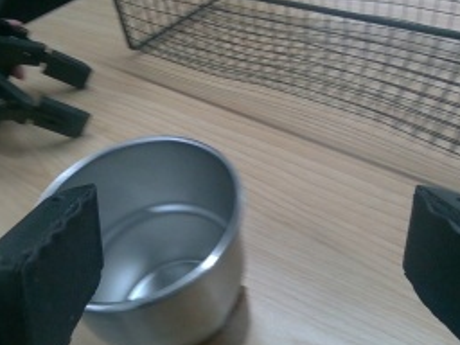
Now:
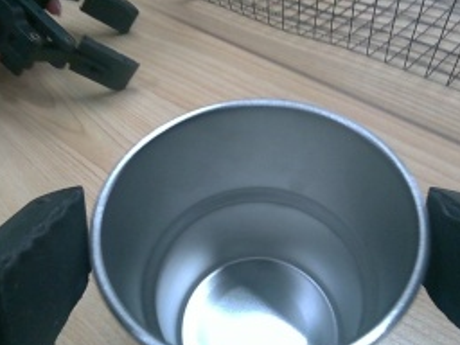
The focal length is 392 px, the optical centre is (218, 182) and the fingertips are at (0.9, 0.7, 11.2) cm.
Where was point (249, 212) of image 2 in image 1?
[171, 222]
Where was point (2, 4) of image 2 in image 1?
out of view
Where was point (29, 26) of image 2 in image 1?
out of view
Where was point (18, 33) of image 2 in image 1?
out of view
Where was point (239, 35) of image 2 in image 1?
[179, 81]
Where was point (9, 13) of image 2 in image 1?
out of view
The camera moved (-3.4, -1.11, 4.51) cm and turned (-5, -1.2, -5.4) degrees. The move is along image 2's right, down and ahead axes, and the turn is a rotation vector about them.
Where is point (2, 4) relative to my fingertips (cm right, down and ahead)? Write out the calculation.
Same point in image 1: out of view, so can't triangulate
Estimated depth ~ 21.3 cm
Right of the camera ~ -11.9 cm
Down from the camera ~ -9.8 cm
From the fingertips = (right, down, depth) - fingertips = (-11.9, -9.8, 21.3) - (0.9, 0.7, 11.2) = (-12.8, -10.5, 10.1) cm
Between the fingers? no
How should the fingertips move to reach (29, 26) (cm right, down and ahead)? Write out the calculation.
Same point in image 1: out of view, so can't triangulate
Estimated depth ~ 22.2 cm
Right of the camera ~ -10.8 cm
Down from the camera ~ -9.0 cm
From the fingertips = (right, down, depth) - fingertips = (-10.8, -9.0, 22.2) - (0.9, 0.7, 11.2) = (-11.7, -9.7, 11.0) cm
Between the fingers? no
